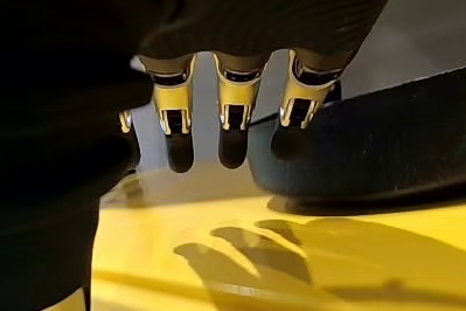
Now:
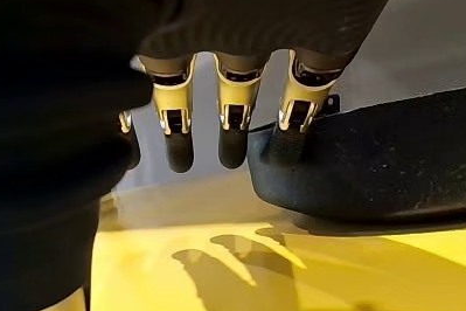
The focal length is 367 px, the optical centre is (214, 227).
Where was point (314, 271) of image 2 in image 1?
[318, 239]
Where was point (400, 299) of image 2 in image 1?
[383, 259]
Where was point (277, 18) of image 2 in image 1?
on the gripper
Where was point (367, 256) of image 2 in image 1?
[363, 226]
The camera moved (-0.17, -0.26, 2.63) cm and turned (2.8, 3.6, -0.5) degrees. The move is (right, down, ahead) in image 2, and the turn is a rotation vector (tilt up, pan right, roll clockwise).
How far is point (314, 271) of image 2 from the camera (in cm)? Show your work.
Same point in image 1: (318, 239)
Lens distortion: small
With the camera's turn undone = (318, 239) rotated by (-2.8, -3.6, 0.5) degrees = (294, 257)
Disparity in x = 294 - 314 = -20 px
Pixels from centre = 294 - 214 = 80 px
Depth = (focal length * move right - pixels from centre * move ahead) / disparity = (367 * (-0.17) - 80 * 2.63) / (-20) = (-62.39 - 210.4) / (-20) = -272.79 / (-20) = 13.6 cm
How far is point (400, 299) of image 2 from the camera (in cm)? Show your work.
Same point in image 1: (383, 259)
Lens distortion: small
With the camera's turn undone = (383, 259) rotated by (-2.8, -3.6, 0.5) degrees = (356, 277)
Disparity in x = 356 - 400 = -44 px
Pixels from centre = 356 - 214 = 142 px
Depth = (focal length * move right - pixels from centre * move ahead) / disparity = (367 * (-0.17) - 142 * 2.63) / (-44) = (-62.39 - 373.46) / (-44) = -435.85 / (-44) = 9.9 cm
